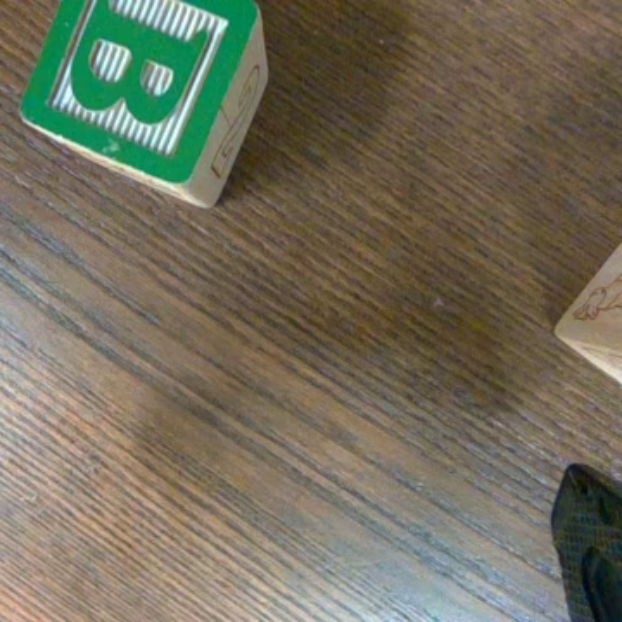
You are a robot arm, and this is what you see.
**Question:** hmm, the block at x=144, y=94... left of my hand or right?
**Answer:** left

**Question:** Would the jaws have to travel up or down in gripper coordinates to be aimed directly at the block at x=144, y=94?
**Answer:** up

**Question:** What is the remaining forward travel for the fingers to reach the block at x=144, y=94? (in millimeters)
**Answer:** 22

